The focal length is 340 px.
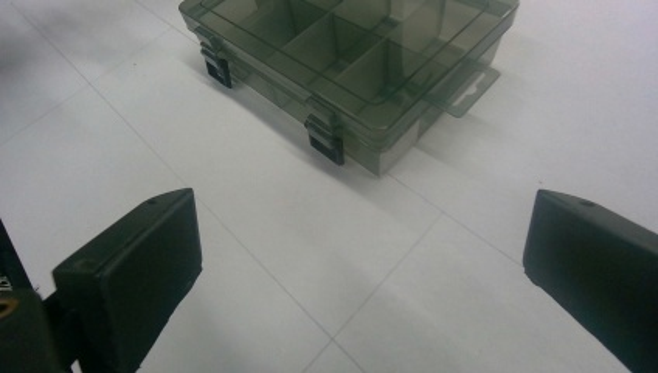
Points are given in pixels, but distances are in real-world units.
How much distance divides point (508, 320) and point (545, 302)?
21mm

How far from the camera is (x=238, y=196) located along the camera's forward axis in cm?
22.2

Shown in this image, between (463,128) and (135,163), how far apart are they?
9.19 inches

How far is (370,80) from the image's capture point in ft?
0.651

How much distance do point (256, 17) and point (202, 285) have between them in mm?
193

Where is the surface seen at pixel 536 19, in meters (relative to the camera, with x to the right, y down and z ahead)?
(0.162, -0.130, 0.260)

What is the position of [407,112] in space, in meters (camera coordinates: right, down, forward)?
(0.042, -0.039, 0.181)

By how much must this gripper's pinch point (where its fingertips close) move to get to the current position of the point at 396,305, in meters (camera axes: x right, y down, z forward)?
(0.027, 0.055, 0.063)

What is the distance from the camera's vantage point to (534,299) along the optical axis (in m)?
0.167

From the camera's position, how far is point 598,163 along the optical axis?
196 millimetres

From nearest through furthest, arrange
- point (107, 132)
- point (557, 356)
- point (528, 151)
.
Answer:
point (557, 356), point (528, 151), point (107, 132)

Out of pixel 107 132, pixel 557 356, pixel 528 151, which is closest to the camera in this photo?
pixel 557 356

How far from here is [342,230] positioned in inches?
7.86

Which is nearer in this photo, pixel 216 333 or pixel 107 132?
pixel 216 333

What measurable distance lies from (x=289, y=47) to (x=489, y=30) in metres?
0.122

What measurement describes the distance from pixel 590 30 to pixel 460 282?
0.218 m

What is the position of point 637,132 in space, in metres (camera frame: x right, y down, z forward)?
(0.186, -0.032, 0.202)

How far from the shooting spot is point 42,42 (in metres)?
0.347

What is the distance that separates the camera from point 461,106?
0.221 metres

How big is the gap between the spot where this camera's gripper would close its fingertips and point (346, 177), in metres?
0.105

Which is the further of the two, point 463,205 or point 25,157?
point 25,157

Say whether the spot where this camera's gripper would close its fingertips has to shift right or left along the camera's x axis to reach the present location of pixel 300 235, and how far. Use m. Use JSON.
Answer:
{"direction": "left", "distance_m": 0.026}

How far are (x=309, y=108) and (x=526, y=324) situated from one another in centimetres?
16.2

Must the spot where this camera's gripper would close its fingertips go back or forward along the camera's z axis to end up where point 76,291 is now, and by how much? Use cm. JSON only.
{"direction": "back", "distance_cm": 5.4}

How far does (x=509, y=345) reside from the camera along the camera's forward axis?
0.159 metres

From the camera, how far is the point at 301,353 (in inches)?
6.72

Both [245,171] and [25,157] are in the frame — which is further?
[25,157]
